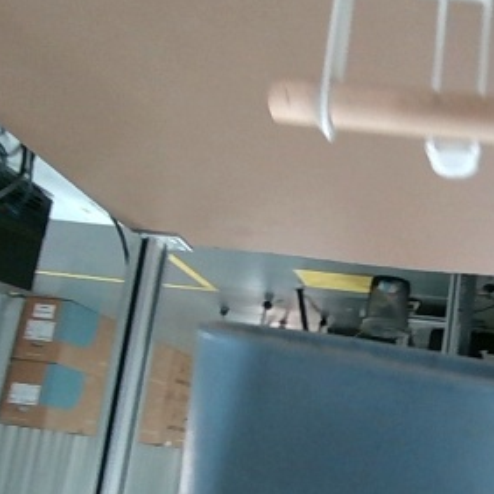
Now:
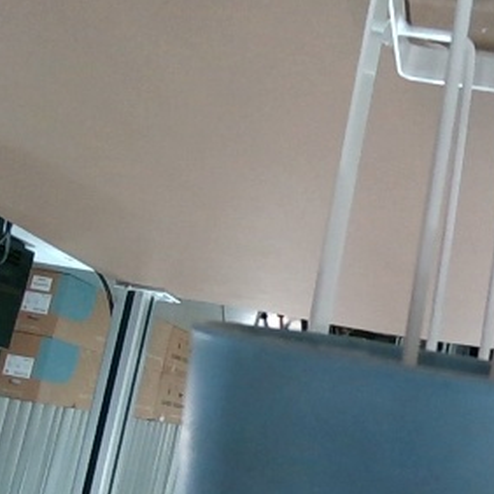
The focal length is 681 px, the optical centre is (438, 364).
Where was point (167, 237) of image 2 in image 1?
[182, 150]
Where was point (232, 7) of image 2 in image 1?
out of view
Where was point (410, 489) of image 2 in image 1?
moved
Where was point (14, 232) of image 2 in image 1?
[36, 169]
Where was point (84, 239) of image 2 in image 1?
[101, 168]
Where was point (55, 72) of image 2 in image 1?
out of view
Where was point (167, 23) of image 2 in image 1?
out of view
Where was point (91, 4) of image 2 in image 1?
out of view
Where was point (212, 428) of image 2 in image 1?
on the gripper
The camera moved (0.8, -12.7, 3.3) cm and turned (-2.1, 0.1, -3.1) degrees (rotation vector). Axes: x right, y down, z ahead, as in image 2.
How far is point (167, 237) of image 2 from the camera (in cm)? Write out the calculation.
Same point in image 1: (182, 150)
Lens distortion: small
With the camera's turn undone = (182, 150) rotated by (2.1, -0.1, 3.1) degrees = (190, 108)
Shift in y = 108 - 237 = -129 px
Pixels from centre = 108 - 364 = -256 px
Depth = (focal length × move down - pixels from centre × move ahead) / shift = (681 × (-12.7) - (-256) × 3.3) / (-129) = (-8648.7 - (-844.8)) / (-129) = -7803.9 / (-129) = 60.5 cm
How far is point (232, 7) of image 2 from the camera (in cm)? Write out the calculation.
Same point in image 1: out of view, so can't triangulate
Depth by eye ≈ 25.9 cm
